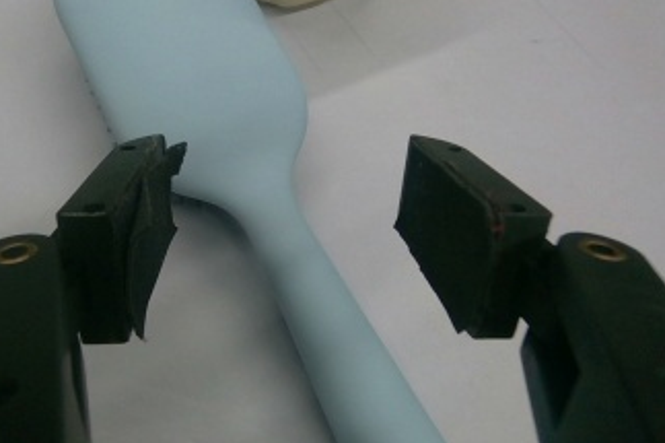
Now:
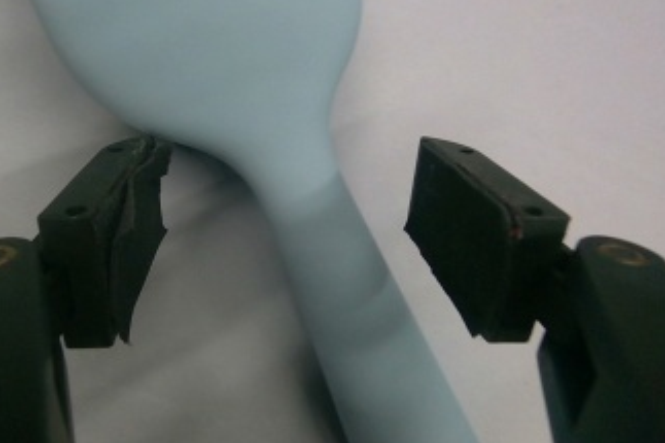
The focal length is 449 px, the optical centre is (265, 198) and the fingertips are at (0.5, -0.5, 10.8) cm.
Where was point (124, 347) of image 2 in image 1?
[139, 344]
